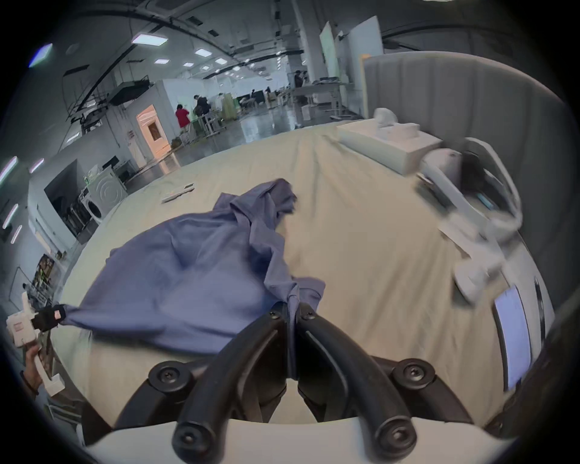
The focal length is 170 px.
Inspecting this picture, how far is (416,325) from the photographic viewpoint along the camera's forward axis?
0.14m

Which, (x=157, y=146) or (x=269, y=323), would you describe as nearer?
(x=269, y=323)

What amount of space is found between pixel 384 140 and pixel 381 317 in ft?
1.36

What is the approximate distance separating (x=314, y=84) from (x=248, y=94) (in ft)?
13.64

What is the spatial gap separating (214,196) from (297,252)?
0.31 m

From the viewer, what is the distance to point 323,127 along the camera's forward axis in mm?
721

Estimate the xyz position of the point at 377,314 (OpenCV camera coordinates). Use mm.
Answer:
(100, 93, 166)

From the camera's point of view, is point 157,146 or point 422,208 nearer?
point 422,208

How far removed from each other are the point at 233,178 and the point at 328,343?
1.687 feet

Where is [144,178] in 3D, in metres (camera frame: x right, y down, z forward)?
(-4.167, -1.531, 3.620)

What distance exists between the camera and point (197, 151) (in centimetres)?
350.5

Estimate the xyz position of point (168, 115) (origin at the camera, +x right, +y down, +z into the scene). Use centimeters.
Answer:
(-471.0, -451.7, 453.9)

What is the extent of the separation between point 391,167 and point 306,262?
33.2 centimetres

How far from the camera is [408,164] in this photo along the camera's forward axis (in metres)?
0.33

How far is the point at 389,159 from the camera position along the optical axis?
359mm

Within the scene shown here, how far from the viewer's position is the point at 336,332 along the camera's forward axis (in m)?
0.07

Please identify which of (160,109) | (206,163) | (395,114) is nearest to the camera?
(395,114)

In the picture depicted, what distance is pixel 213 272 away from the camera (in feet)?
0.71

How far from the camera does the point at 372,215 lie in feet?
0.89

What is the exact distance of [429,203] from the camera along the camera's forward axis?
260 mm

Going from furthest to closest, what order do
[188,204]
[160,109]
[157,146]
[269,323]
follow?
[157,146] → [160,109] → [188,204] → [269,323]

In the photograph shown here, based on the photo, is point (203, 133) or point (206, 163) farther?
point (203, 133)

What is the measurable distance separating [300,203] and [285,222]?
0.182 ft
